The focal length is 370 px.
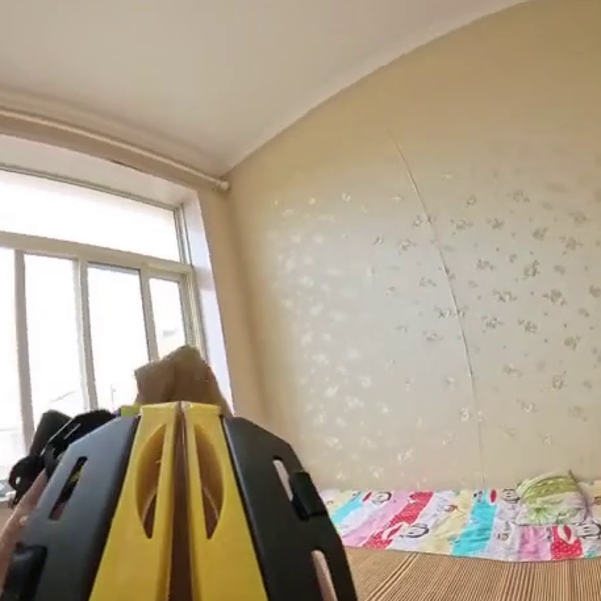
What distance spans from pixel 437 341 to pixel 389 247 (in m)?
0.611

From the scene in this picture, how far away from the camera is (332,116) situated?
8.811 feet

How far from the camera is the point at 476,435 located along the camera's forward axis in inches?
70.50

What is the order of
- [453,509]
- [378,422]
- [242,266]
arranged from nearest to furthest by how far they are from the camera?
[453,509], [378,422], [242,266]

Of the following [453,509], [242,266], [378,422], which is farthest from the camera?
[242,266]

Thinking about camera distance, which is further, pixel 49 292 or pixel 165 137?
pixel 165 137

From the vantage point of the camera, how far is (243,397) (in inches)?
98.11

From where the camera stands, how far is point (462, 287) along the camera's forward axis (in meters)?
2.010

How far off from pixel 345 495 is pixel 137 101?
9.530 ft

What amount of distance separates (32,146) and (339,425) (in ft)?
8.885

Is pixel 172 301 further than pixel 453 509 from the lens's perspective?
Yes

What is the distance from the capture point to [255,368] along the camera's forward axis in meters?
2.697

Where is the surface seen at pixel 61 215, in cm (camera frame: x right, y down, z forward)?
(-155.8, -68.9, 218.8)

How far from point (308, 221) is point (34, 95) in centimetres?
205.1

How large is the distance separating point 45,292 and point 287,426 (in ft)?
5.999

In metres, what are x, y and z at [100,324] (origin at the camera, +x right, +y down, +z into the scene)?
(-1.242, 0.102, 2.096)

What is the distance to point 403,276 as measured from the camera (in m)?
2.219

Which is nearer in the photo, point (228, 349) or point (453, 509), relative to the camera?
point (453, 509)

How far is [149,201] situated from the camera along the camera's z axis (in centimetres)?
291.9

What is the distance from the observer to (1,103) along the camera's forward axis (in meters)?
1.781

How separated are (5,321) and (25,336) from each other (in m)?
0.140

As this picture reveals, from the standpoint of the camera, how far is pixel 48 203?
2.126 m

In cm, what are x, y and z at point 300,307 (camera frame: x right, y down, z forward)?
(0.1, 4.3, 259.6)
